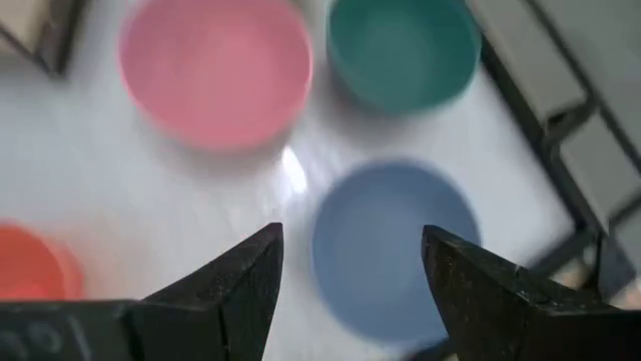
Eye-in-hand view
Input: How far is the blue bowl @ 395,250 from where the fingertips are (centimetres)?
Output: The fingertips are 23.2 cm from the blue bowl @ 395,250.
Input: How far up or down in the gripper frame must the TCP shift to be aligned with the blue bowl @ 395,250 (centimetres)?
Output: The up/down move of the end effector in its own frame that lines it up with the blue bowl @ 395,250 is 12.3 cm down.
